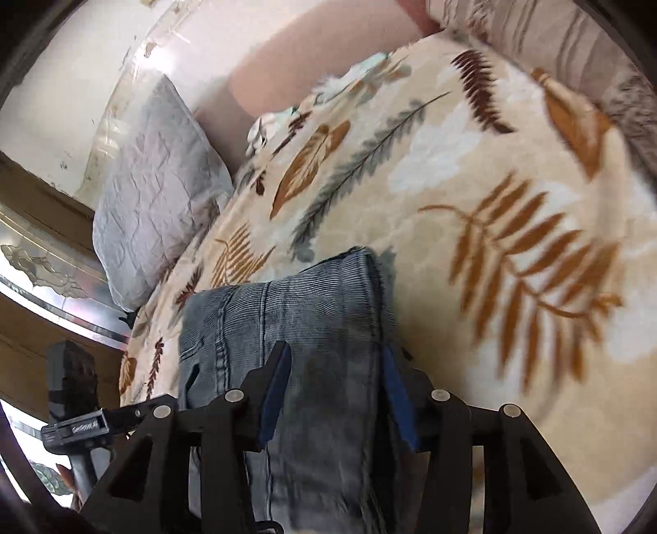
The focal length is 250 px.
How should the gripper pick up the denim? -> Pinch the folded fabric firmly between both jaws and lift it slowly.
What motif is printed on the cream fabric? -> Leaves
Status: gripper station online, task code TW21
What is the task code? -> TW21
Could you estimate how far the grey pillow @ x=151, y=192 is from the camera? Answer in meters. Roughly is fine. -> about 0.43 m
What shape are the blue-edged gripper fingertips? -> Tapered, narrowing to a point
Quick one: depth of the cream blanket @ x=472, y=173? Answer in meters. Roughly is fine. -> about 0.17 m
